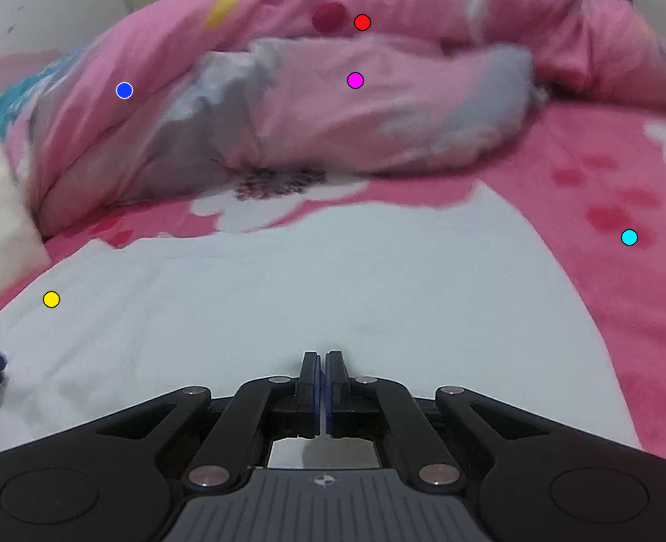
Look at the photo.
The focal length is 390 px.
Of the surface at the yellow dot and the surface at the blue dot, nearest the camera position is the surface at the yellow dot.
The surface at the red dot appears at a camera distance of 41.7 cm.
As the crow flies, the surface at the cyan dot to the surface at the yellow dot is 51.6 cm.
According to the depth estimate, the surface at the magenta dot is 38.2 cm from the camera.
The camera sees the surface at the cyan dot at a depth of 24.0 cm.
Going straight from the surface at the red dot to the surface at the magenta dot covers 11.4 cm.
